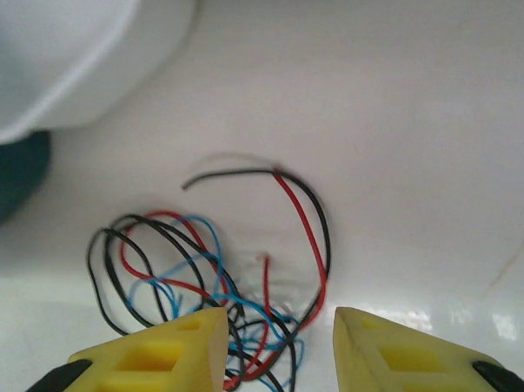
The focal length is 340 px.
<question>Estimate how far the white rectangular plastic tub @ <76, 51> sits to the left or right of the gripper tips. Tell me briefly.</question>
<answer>Looks like 0.137 m to the left.</answer>
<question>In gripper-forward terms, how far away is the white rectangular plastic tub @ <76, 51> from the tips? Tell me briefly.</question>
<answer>Roughly 0.176 m.</answer>
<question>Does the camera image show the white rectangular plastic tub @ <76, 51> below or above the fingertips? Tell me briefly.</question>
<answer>In the camera image, the white rectangular plastic tub @ <76, 51> is above the fingertips.</answer>
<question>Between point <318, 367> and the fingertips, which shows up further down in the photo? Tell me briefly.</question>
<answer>In the photo, point <318, 367> appears further down.</answer>
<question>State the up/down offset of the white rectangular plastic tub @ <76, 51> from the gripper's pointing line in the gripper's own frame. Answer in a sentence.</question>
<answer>Moving 0.061 m up aligns it.</answer>
